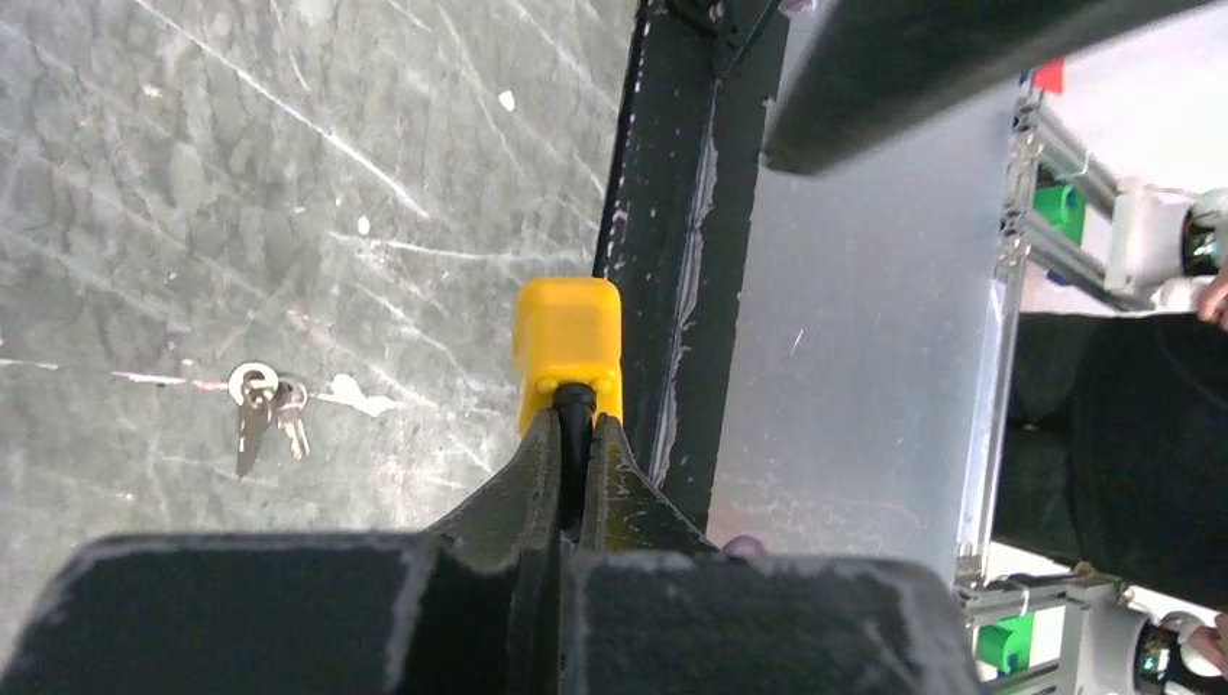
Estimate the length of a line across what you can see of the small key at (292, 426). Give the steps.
Physical size: about 3.6 cm
Edge pixels: (291, 378), (293, 455)
Apparent size = sqrt((293 - 291)^2 + (455 - 378)^2) = 77 px
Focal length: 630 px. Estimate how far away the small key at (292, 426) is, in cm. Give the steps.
Depth = focal length * physical size / apparent size = 630 * 3.6 / 77 = 29.5 cm
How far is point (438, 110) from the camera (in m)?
0.321
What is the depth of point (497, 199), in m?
0.342
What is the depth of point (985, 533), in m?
0.700
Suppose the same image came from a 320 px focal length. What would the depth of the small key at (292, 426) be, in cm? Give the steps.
Depth = focal length * physical size / apparent size = 320 * 3.6 / 77 = 15.0 cm
